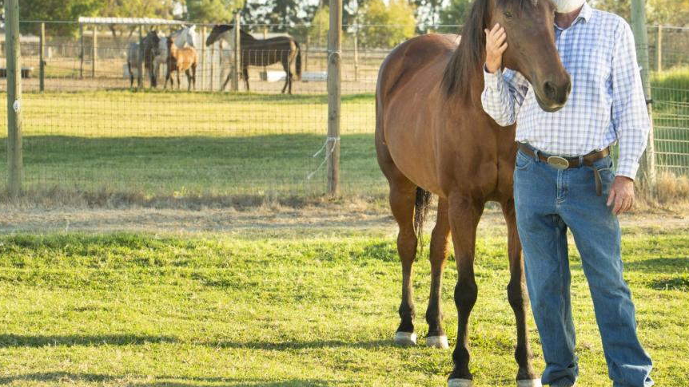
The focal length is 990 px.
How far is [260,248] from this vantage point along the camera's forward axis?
8.55m

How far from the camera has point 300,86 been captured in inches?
1309

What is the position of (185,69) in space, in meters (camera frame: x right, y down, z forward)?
(-4.95, -3.87, 30.61)

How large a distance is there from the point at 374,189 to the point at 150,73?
19.3 meters

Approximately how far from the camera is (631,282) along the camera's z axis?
773 centimetres

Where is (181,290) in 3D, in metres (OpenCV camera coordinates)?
(-1.21, 0.72, 7.29)

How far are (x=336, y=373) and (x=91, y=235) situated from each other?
4.06 meters

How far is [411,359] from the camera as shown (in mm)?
5792

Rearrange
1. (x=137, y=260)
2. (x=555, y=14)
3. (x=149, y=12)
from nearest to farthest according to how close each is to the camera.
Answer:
(x=555, y=14) → (x=137, y=260) → (x=149, y=12)

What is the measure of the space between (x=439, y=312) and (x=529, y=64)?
2256 millimetres

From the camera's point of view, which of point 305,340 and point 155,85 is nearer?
point 305,340

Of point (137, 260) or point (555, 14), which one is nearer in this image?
point (555, 14)

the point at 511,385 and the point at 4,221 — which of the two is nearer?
the point at 511,385

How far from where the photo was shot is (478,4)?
15.9 ft

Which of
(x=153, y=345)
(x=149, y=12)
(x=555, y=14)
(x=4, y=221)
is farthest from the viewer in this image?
(x=149, y=12)

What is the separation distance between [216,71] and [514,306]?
99.5 feet

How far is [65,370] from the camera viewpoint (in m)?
5.12

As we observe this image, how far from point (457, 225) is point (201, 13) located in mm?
69648

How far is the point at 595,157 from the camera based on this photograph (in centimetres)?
456

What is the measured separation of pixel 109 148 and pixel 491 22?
1241cm

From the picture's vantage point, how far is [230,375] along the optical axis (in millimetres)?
5188

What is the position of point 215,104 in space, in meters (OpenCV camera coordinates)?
(-3.05, -2.10, 23.21)

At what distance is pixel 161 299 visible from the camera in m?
6.98
